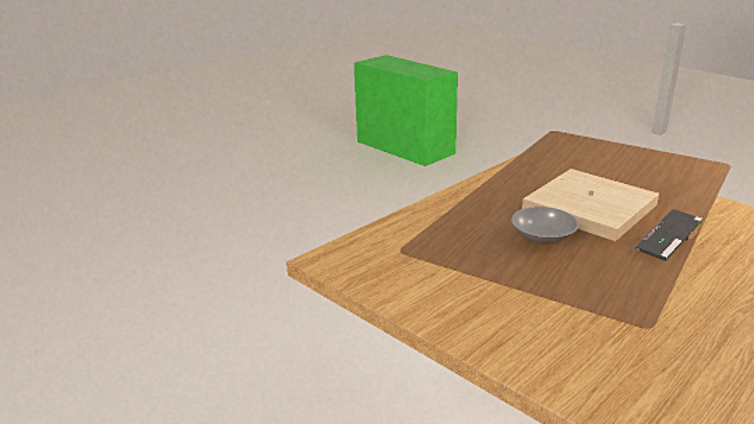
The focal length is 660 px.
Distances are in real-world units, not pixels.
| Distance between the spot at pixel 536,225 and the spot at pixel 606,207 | 135 millimetres |
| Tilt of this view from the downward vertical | 64 degrees |
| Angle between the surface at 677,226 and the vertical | 78 degrees |
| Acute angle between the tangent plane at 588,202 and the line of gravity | 90 degrees |
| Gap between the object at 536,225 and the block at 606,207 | 9 millimetres |
